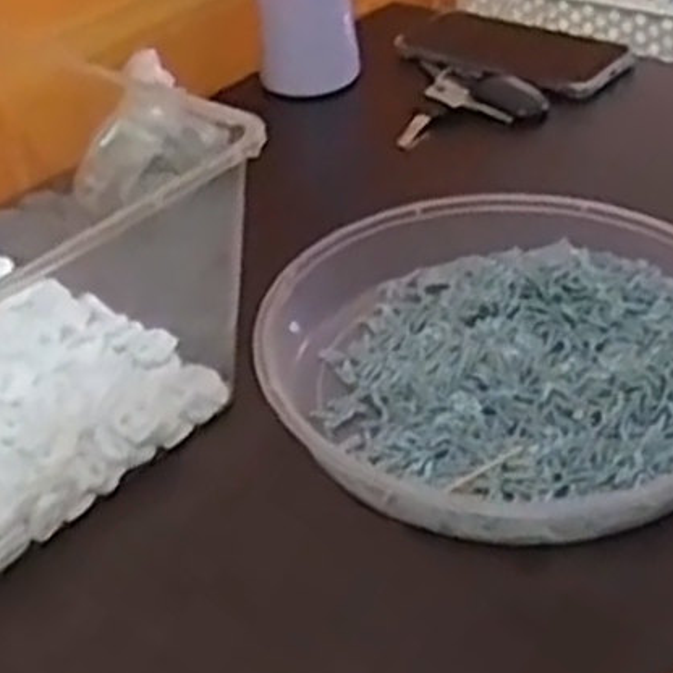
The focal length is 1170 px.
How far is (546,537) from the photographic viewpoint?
0.48 meters

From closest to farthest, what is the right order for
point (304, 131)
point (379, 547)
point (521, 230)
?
point (379, 547)
point (521, 230)
point (304, 131)

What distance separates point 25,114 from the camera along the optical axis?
2.398 feet

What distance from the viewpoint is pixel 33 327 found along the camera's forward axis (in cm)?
60.0

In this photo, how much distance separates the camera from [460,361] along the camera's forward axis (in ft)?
1.85

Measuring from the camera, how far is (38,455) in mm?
508

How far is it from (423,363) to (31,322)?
0.670ft

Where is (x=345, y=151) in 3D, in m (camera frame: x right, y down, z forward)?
(0.007, -0.138, 0.872)

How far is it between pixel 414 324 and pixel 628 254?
0.12 m

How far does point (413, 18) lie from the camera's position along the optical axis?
3.003 ft

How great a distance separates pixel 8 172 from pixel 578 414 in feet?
1.32

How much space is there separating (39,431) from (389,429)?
159 millimetres

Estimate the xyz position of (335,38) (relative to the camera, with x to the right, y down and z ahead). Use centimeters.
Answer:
(-0.1, -21.7, 84.3)

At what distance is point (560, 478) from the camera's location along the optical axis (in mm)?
514

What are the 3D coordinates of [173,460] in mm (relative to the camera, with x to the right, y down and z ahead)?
(-76, 57, 547)

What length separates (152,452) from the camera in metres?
0.54

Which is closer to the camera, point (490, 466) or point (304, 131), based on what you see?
point (490, 466)

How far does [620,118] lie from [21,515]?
0.51m

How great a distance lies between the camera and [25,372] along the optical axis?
0.56 metres

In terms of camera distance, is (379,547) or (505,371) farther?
(505,371)

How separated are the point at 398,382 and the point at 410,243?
0.11 metres

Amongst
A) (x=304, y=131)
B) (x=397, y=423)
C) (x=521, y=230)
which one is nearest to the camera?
(x=397, y=423)

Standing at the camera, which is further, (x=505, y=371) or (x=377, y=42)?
(x=377, y=42)
